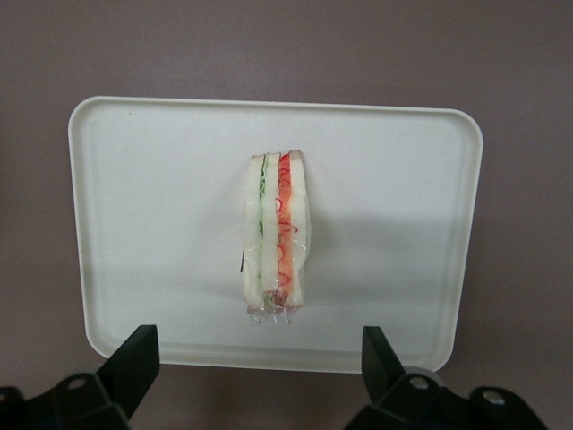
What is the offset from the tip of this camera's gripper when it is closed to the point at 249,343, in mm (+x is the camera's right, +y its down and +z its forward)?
(-29, 77, 200)

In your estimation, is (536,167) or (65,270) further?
(65,270)

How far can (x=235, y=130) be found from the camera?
320mm

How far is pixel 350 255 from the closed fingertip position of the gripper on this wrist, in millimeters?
192

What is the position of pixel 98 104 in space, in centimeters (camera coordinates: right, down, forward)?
(-17.5, -10.6, 31.9)

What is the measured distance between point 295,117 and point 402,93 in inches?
3.83

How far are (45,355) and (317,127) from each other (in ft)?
1.235

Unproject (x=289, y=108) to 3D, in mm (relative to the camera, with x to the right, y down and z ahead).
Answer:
(1, -100, 314)

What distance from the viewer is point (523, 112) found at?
308mm

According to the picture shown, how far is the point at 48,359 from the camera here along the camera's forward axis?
1.235 ft

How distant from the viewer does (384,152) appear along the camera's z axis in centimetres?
31.9

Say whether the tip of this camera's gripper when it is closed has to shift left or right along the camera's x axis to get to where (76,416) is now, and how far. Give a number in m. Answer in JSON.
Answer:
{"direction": "left", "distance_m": 0.042}

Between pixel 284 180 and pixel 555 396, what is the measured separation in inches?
14.40

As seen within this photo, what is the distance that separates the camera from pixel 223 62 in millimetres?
309

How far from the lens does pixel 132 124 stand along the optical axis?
1.055ft

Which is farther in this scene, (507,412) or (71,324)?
(71,324)

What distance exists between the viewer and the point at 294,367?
1.201 ft

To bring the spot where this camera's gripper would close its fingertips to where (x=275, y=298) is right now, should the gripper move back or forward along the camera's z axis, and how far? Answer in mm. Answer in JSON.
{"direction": "forward", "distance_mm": 82}

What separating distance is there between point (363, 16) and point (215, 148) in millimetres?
174

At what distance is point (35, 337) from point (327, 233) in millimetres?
332

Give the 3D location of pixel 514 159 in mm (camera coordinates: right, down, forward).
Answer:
(207, -56, 317)

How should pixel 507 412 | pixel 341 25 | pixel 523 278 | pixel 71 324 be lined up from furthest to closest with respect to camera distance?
pixel 71 324
pixel 523 278
pixel 341 25
pixel 507 412

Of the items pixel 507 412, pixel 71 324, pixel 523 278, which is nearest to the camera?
pixel 507 412

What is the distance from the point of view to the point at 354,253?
340 millimetres

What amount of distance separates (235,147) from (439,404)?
0.271 meters

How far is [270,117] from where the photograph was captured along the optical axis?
316mm

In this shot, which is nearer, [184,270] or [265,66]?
[265,66]
